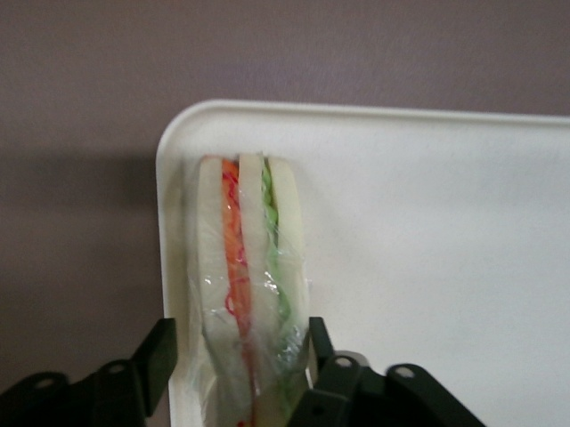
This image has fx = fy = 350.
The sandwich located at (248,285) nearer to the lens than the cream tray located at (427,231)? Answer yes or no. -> Yes
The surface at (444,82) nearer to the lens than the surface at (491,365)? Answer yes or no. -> Yes
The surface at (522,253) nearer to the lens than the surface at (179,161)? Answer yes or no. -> No
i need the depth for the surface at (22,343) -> 8.0 inches
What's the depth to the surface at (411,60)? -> 7.5 inches
